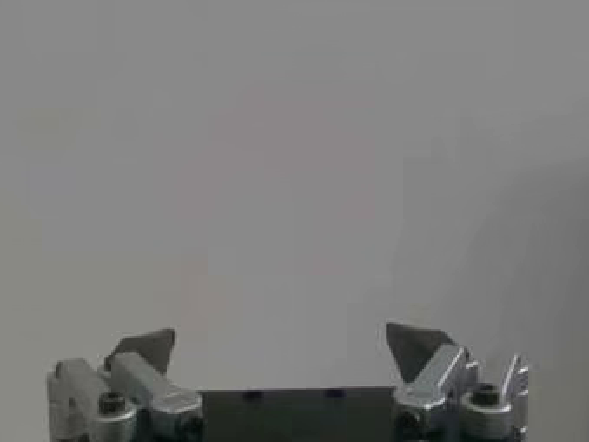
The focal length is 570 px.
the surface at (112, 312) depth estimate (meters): 0.522
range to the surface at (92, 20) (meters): 0.535
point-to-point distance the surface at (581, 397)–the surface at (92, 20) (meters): 0.638
